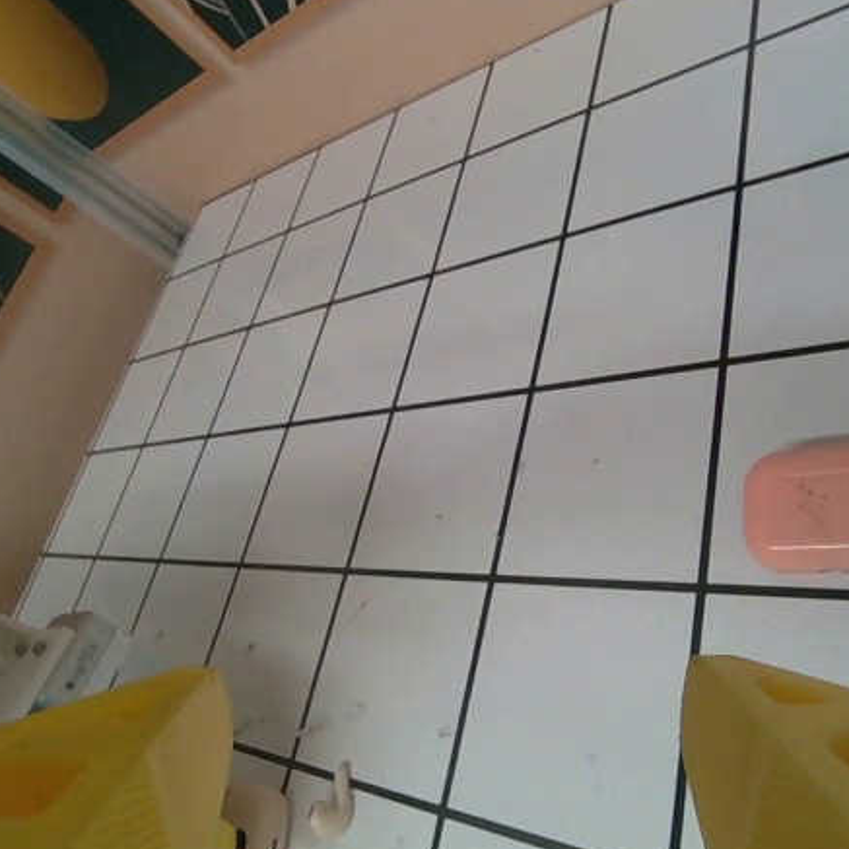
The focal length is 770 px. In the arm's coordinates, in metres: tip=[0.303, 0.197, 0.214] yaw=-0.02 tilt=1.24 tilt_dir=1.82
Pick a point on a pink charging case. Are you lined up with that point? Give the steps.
Pink charging case: at (840, 506)
Going straight down, the gripper lands: below the picture
Gap right in the picture ~ 0.029 m
Gap up in the picture ~ 0.104 m
Picture right, in the arm's axes = (cos(yaw), sin(yaw)) = (cos(-0.02), sin(-0.02)) = (1.000, -0.020)
Picture up, in the arm's axes = (-sin(yaw), cos(yaw)) = (0.020, 1.000)
Move = gap right * picture right + gap up * picture up = 0.029 * (1.000, -0.020) + 0.104 * (0.020, 1.000) = (0.031, 0.103) m
Goal = tip + move = (0.303, 0.197) + (0.031, 0.103) = (0.334, 0.300) m
Distance to move = sqrt(0.031**2 + 0.103**2) = 0.108 m
Lined up (within 0.02 m)? 0.108 >= 0.02, so no
